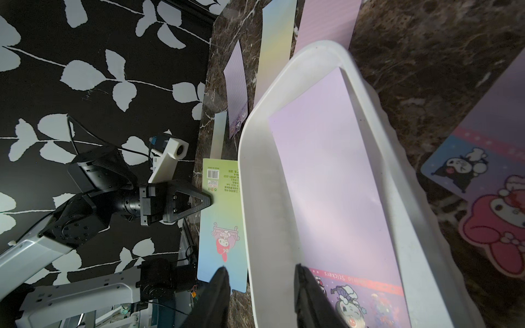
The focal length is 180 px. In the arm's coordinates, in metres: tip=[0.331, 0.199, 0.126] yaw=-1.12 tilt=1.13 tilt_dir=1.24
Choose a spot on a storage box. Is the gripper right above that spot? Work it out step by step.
Storage box: pixel (264, 212)
Going straight down, the gripper lands at: (370, 252)
Offset right in the picture ≈ -0.094 m
Offset up in the picture ≈ 0.030 m
Picture right, in the arm's axes = (cos(yaw), sin(yaw)) = (cos(-1.12), sin(-1.12)) = (0.436, -0.900)
Picture up, in the arm's axes = (-sin(yaw), cos(yaw)) = (0.900, 0.436)
Move = offset right × picture right + offset up × picture up = -0.094 × (0.436, -0.900) + 0.030 × (0.900, 0.436) = (-0.014, 0.098) m
Goal = tip + move = (0.331, 0.199) + (-0.014, 0.098) = (0.317, 0.297) m
Length of the move = √((-0.014)² + 0.098²) = 0.099 m
Lined up (within 0.02 m)? 0.099 ≥ 0.02, so no
